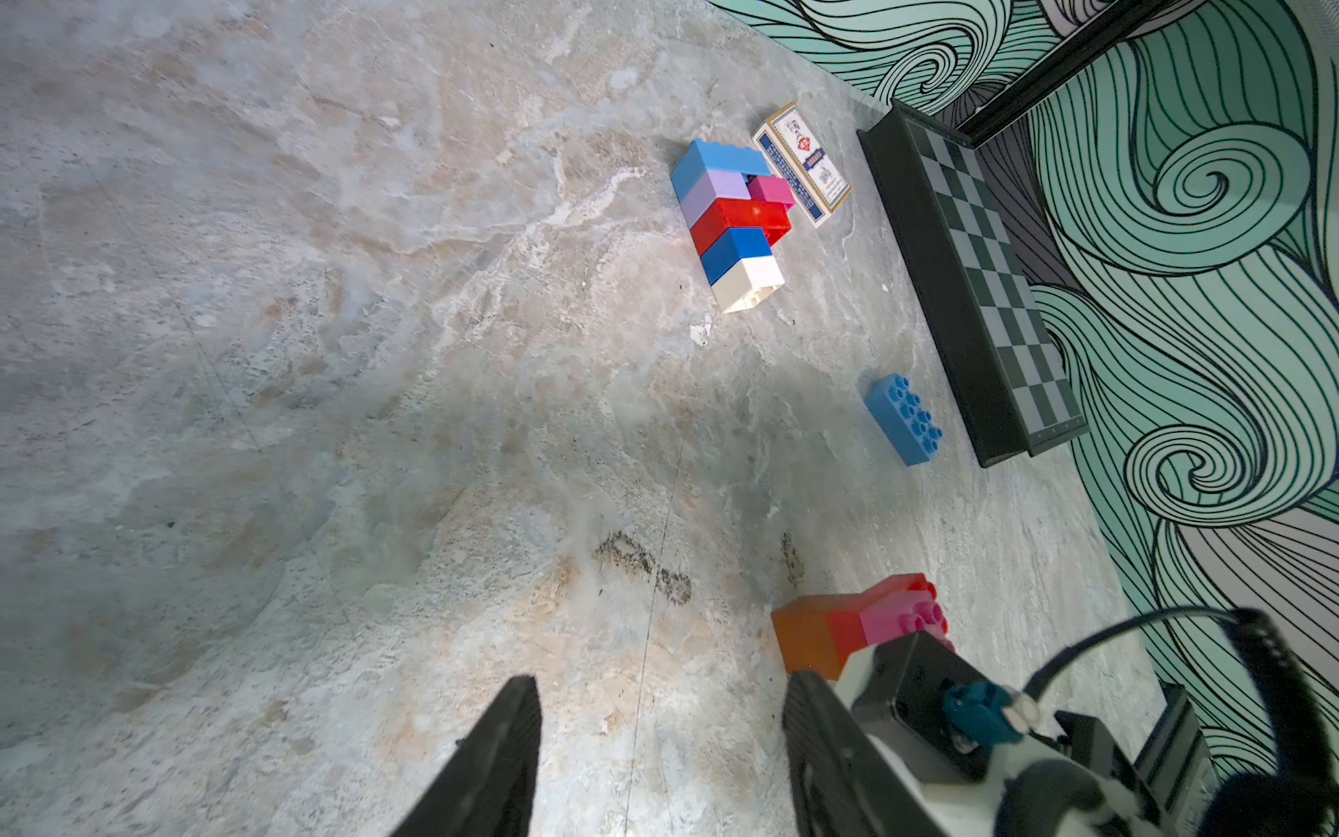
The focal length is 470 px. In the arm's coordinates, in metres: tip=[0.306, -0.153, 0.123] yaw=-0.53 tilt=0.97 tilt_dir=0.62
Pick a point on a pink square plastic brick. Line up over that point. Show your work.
Pink square plastic brick: at (769, 190)
Going straight down, the gripper lands at: (512, 661)
Error right in the image ≈ 0.138 m
Error up in the image ≈ 0.278 m
Image right, in the arm's axes = (cos(yaw), sin(yaw)) = (cos(-0.53), sin(-0.53)) = (0.863, -0.506)
Image up, in the arm's axes = (-sin(yaw), cos(yaw)) = (0.506, 0.863)
Move = error right × image right + error up × image up = 0.138 × (0.863, -0.506) + 0.278 × (0.506, 0.863) = (0.260, 0.170) m
Target = tip + move = (0.306, -0.153) + (0.260, 0.170) = (0.566, 0.017) m
Distance to move = √(0.260² + 0.170²) = 0.311 m
Lined up before moving (within 0.02 m)? 0.311 ≥ 0.02, so no
